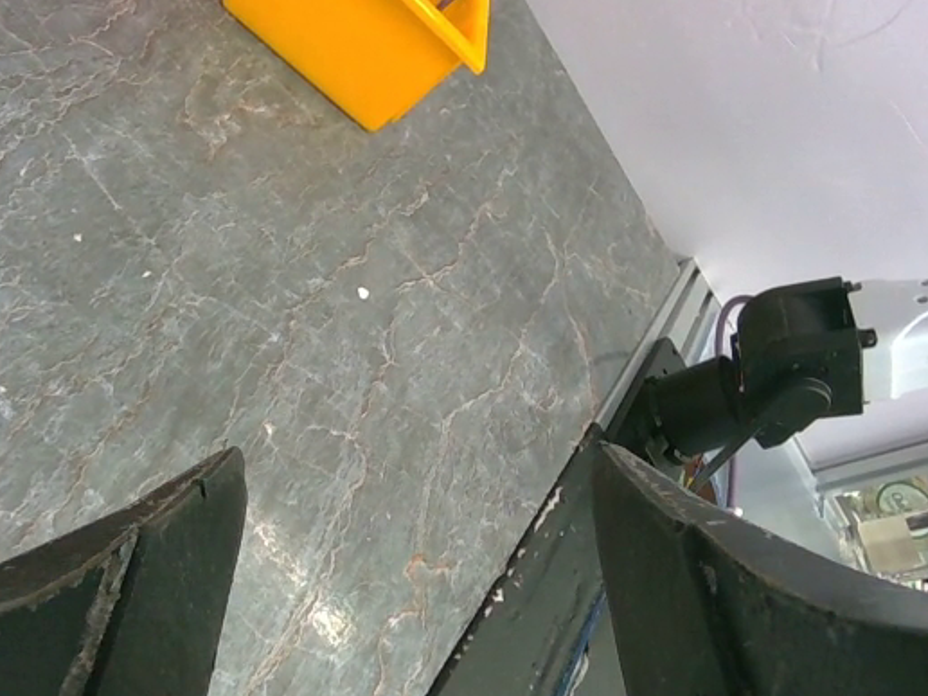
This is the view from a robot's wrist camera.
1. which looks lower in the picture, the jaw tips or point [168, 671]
point [168, 671]
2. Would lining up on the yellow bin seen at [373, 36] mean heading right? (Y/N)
N
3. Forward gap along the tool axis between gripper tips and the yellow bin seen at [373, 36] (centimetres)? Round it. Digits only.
27
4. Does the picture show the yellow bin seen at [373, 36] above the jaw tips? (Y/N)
Y
